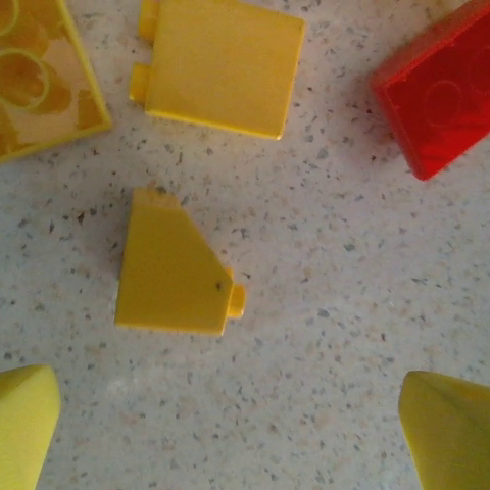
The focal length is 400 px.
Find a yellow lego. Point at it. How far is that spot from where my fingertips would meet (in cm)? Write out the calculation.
Where the fingertips would meet: at (227, 390), depth ≈ 9.3 cm
Yellow lego: at (221, 70), depth ≈ 10.3 cm
Ahead = object depth − fingertip depth = 10.3 − 9.3 = 1.0 cm
Right of the fingertips ≈ -0.2 cm
Down from the fingertips ≈ -7.9 cm
Total distance = √(ahead² + right² + down²) = √(1.0² + (-0.2)² + (-7.9)²) = 8.0 cm
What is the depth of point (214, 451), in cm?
15.5
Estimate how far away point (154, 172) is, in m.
0.122
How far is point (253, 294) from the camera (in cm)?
14.0
